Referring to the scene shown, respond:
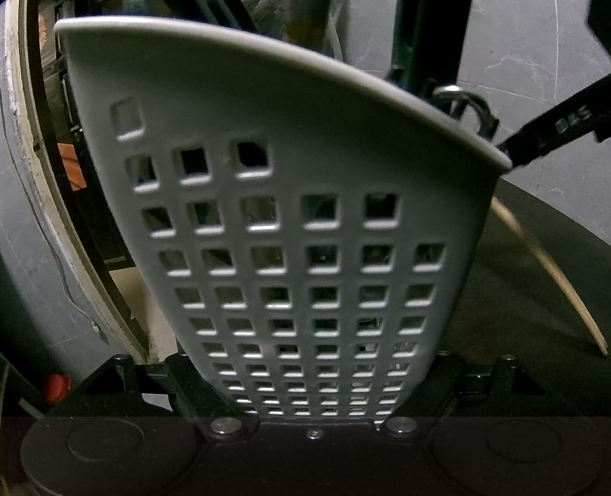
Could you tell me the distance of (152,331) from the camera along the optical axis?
1.14 m

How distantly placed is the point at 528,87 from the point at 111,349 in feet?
4.31

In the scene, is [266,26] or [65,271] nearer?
[266,26]

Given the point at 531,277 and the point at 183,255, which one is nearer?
the point at 183,255

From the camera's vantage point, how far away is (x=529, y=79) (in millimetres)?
285

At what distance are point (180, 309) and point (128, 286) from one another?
1.64 m

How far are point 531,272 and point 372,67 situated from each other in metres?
0.58

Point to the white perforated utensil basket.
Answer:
[291,190]

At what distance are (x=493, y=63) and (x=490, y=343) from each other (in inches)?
16.55

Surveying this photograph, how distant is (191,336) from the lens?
68 mm

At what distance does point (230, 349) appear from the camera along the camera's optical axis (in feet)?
0.22

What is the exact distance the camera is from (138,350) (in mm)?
960

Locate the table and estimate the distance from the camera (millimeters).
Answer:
[511, 312], 182 millimeters

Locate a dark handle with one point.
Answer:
(483, 111)

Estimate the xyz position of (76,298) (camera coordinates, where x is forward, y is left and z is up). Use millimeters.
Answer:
(738, 729, -144)

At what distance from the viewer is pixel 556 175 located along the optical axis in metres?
0.30

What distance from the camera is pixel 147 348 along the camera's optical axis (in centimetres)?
107.3

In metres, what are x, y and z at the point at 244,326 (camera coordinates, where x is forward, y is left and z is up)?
(0.066, 0.014, -0.018)

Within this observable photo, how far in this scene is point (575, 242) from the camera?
24.5 centimetres
